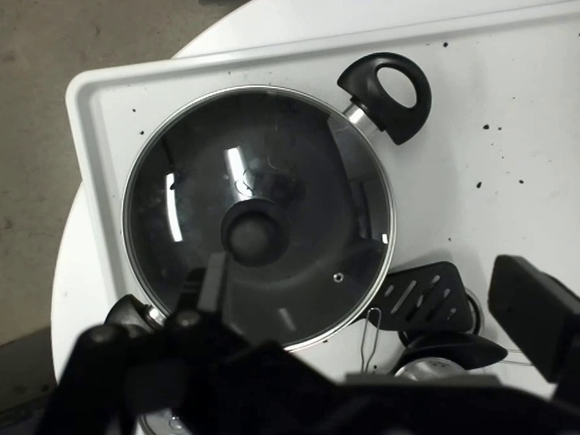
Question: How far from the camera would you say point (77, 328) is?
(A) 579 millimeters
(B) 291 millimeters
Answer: A

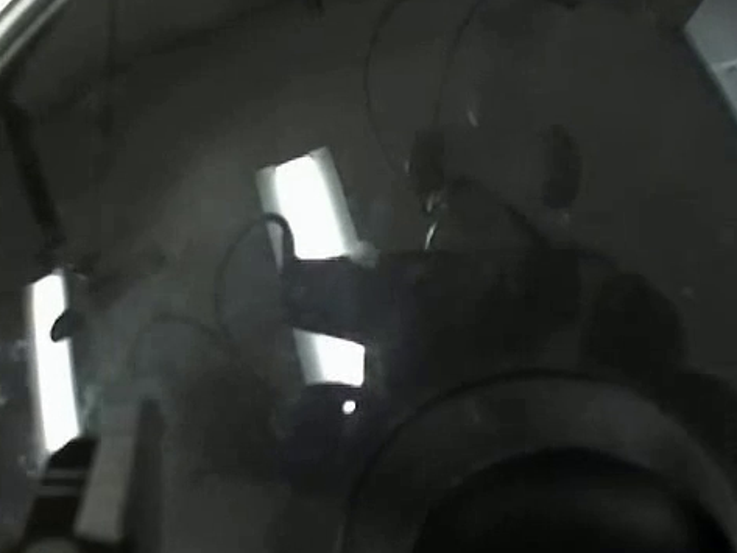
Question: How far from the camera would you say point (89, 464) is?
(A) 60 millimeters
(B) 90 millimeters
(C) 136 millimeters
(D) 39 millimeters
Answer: C

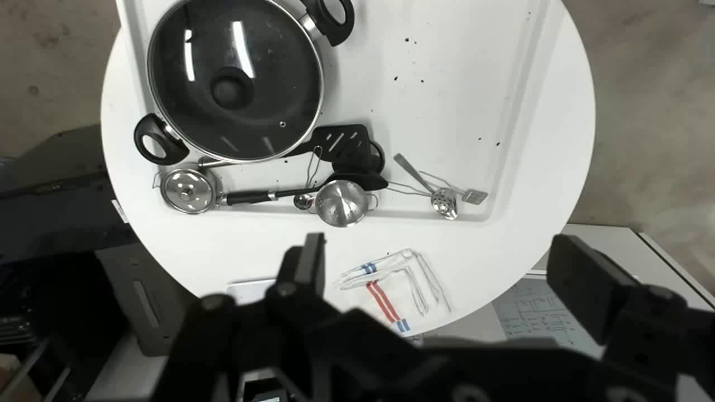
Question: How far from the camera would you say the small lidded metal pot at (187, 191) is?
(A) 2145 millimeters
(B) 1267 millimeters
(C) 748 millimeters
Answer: C

